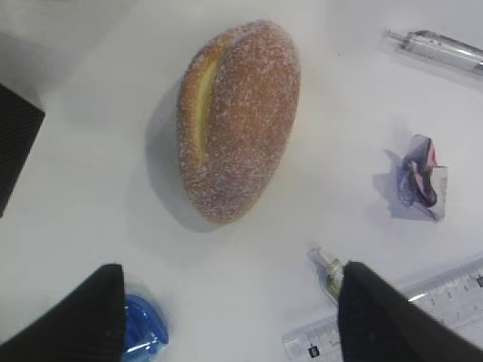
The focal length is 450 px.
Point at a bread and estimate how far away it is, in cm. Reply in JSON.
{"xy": [240, 87], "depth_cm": 21.4}
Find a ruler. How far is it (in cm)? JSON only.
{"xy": [473, 292], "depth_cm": 24.6}
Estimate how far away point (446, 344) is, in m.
0.080
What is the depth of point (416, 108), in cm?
26.8
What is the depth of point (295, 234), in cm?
26.0
